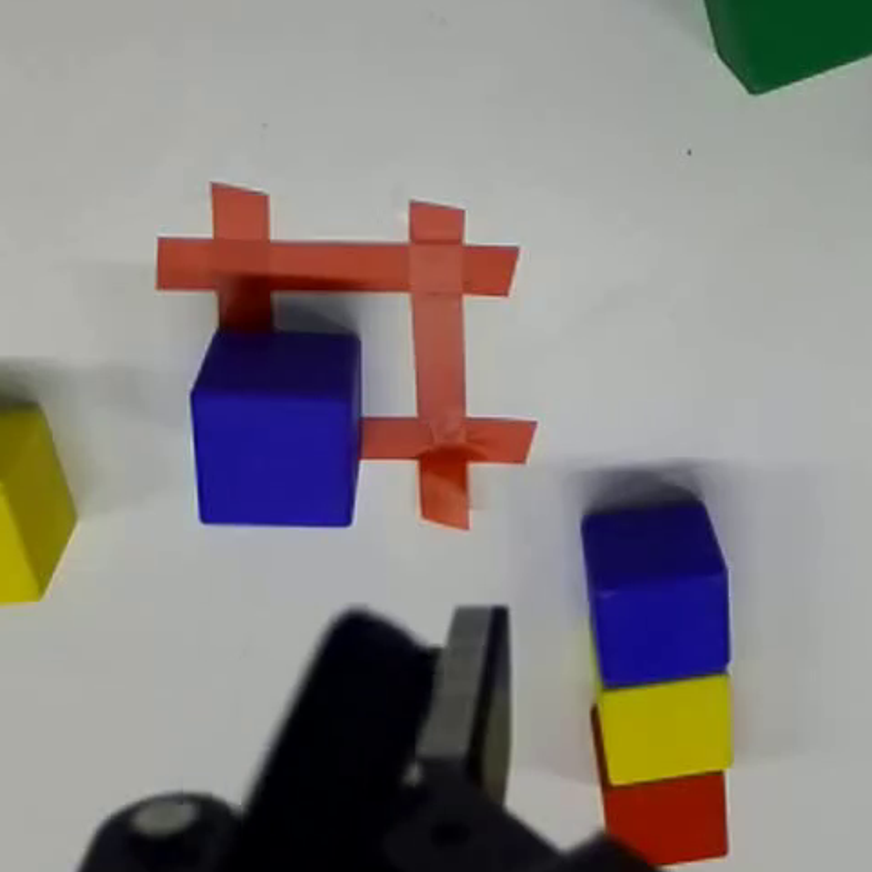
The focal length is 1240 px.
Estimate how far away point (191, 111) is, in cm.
38.7
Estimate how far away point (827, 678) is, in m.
0.54
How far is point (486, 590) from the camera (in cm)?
49.6
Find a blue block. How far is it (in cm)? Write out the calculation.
Pixel: (276, 394)
Endpoints: (272, 525), (277, 333)
Size in the image = sqrt((277 - 272)**2 + (525 - 333)**2) = 192 px
Physical size ~ 6.5 cm
Distance = focal length * physical size / size in the image = 1240 * 6.5 / 192 = 42.0 cm
